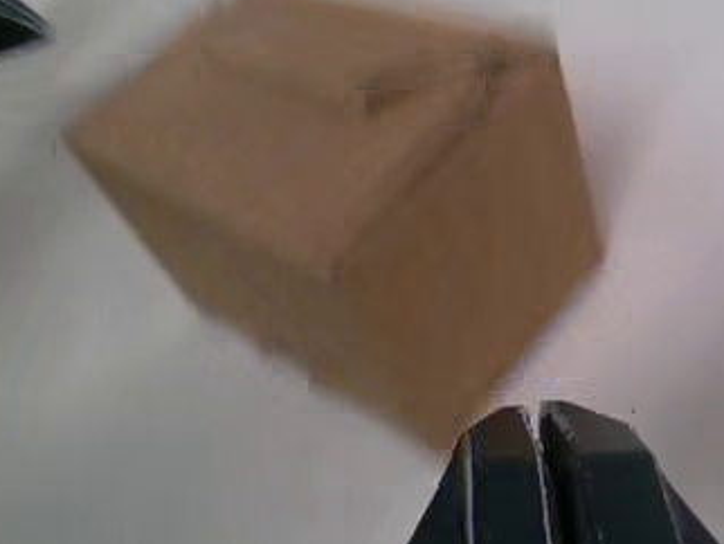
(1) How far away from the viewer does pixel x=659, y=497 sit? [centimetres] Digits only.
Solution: 7
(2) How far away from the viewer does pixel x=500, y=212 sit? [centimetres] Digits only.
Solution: 17
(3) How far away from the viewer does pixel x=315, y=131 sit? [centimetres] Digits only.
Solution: 17
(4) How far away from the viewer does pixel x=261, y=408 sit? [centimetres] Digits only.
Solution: 21
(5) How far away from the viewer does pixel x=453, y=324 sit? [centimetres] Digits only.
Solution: 17
